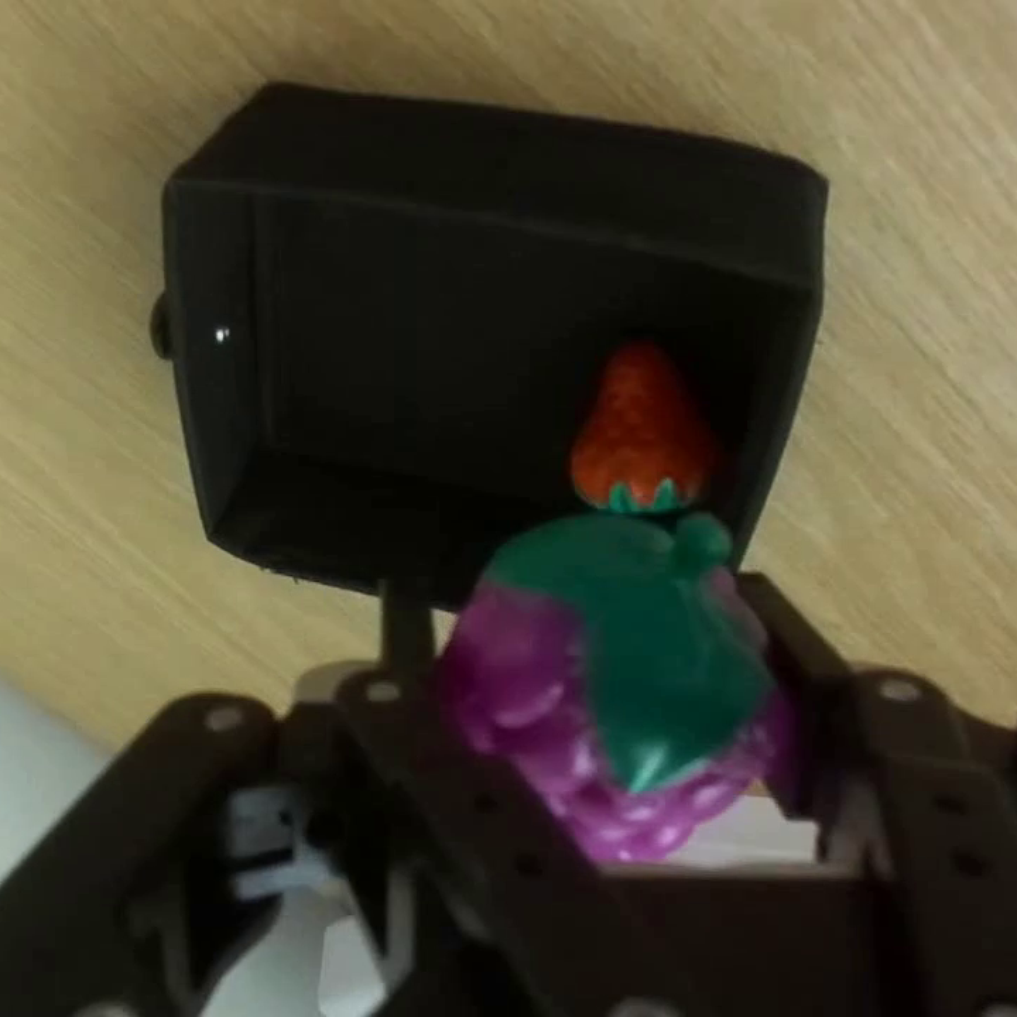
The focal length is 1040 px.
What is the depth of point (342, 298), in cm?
34.9
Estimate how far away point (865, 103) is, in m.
0.269
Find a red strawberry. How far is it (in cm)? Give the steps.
Location: (641, 430)
Opposite edges: (589, 410), (715, 463)
Apparent size = √((715 - 589)² + (463 - 410)²) = 137 px
True size ≈ 4.2 cm
Distance = focal length × true size / apparent size = 1040 × 4.2 / 137 = 31.9 cm
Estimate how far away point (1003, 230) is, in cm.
27.9
